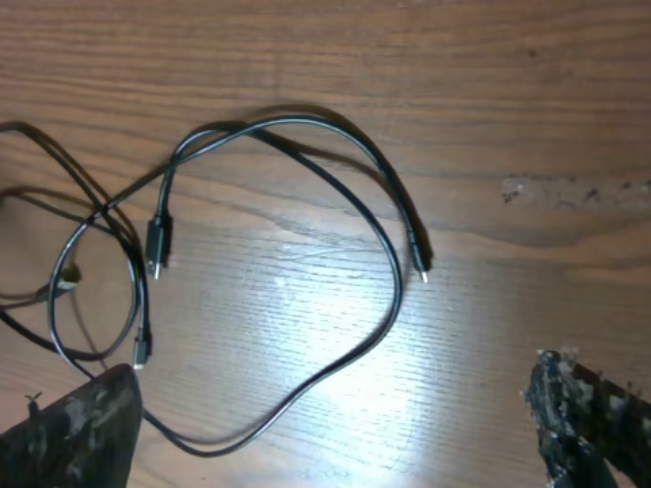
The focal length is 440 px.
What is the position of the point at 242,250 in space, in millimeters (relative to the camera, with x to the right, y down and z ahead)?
(-55, 4, 289)

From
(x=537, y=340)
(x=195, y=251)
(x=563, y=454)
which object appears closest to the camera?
(x=563, y=454)

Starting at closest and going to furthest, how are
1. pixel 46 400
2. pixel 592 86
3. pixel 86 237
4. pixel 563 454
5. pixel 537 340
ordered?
pixel 563 454 → pixel 592 86 → pixel 537 340 → pixel 86 237 → pixel 46 400

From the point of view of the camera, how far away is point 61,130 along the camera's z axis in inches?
11.63

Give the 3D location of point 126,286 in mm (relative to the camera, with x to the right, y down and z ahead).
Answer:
(-148, 32, 326)

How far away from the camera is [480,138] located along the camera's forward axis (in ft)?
0.749

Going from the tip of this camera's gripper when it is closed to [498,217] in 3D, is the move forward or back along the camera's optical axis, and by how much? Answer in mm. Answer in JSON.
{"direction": "forward", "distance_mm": 144}

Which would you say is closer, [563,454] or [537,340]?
[563,454]

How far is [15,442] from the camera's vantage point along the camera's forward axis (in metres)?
0.062

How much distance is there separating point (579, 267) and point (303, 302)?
16.3 cm

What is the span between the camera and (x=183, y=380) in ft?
1.122

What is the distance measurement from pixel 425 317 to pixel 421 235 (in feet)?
0.175

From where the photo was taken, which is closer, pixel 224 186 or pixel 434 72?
pixel 434 72

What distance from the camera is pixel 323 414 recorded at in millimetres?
316

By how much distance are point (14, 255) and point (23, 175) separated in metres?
0.072

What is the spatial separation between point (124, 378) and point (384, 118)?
0.625ft

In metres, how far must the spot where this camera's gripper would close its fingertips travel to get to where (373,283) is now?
0.179

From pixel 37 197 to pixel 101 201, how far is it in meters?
0.057

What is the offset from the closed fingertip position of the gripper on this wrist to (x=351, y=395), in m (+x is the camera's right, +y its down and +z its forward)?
(0.019, 0.070, 0.209)

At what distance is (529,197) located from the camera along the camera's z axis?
23.1 cm

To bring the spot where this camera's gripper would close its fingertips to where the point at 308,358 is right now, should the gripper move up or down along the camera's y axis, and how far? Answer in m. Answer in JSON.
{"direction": "down", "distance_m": 0.044}

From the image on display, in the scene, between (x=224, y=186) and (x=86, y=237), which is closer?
(x=224, y=186)

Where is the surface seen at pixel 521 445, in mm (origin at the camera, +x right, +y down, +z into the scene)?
(126, 130, 282)

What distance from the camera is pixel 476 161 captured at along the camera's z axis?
0.762 feet

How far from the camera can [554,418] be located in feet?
0.282

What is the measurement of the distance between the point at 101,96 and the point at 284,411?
249 millimetres

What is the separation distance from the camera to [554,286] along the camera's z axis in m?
0.243
